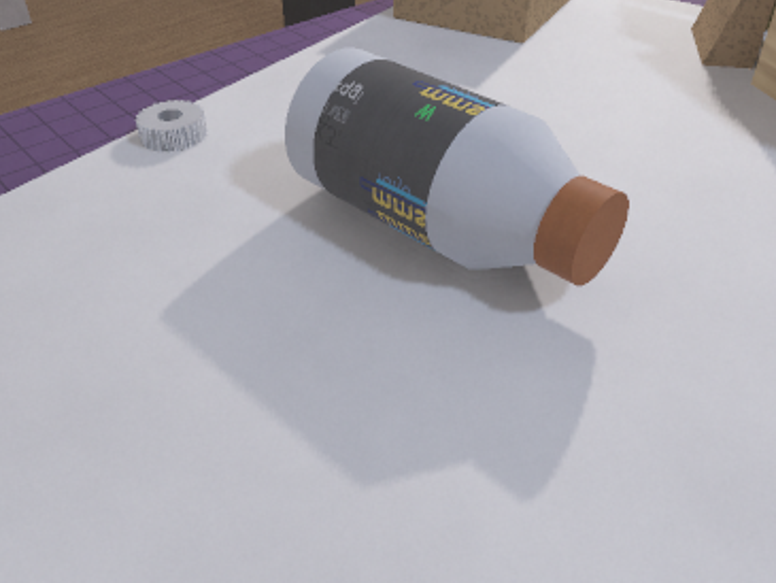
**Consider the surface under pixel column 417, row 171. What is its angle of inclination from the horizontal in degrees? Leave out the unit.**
62

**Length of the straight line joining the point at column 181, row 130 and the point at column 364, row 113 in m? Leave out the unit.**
0.104

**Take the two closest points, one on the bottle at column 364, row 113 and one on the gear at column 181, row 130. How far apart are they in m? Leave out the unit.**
0.063

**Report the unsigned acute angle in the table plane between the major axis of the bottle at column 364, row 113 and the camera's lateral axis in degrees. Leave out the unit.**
44

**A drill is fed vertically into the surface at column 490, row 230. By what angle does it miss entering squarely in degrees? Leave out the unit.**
87

